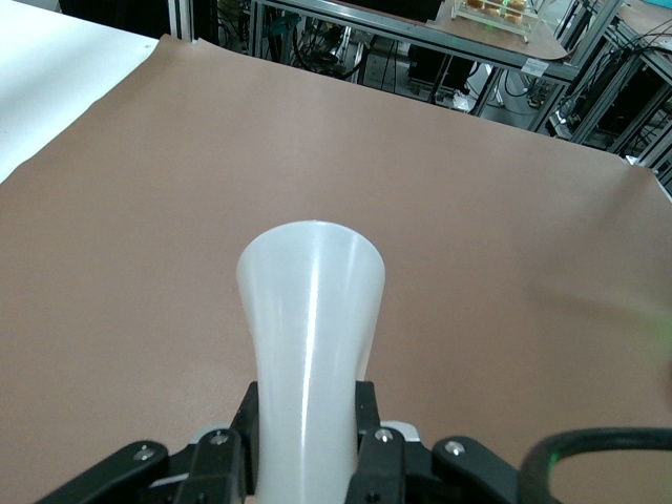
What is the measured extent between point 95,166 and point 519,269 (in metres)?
0.671

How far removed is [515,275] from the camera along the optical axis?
635 millimetres

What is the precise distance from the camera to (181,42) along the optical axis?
91.2 centimetres

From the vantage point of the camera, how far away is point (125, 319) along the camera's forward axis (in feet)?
1.475

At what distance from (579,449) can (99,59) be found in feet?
3.274

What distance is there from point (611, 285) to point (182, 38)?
101.3cm

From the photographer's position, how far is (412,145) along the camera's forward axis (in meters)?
0.829

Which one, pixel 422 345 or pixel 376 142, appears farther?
pixel 376 142

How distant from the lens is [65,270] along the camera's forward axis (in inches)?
18.66

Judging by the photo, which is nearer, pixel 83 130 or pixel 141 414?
pixel 141 414

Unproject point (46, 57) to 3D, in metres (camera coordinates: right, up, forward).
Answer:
(-0.550, 0.370, 0.758)

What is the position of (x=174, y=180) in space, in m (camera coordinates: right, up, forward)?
(-0.248, 0.112, 0.614)

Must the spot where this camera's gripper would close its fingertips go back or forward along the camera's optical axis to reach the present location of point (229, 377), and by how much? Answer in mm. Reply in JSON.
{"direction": "forward", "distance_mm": 269}

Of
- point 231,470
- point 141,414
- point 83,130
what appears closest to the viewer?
point 231,470

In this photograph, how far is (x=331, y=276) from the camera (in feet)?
0.540

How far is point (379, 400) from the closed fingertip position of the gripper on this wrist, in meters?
0.310

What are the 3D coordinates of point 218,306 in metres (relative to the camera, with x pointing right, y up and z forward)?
(-0.143, -0.063, 0.486)

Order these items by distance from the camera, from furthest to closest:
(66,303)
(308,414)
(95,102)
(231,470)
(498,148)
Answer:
(498,148), (95,102), (66,303), (308,414), (231,470)

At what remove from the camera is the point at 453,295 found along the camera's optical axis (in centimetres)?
57.9

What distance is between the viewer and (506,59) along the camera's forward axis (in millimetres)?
1510

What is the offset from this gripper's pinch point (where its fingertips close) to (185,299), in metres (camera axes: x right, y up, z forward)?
(-0.172, 0.005, 0.320)

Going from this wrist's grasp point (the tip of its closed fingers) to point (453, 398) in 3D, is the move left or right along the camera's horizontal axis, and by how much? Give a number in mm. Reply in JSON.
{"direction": "right", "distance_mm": 144}

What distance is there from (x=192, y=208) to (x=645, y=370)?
67.9 centimetres

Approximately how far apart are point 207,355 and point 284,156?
1.283 ft

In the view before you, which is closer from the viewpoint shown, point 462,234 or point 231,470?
point 231,470

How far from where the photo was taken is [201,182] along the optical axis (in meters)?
0.623

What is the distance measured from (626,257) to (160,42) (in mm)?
1046
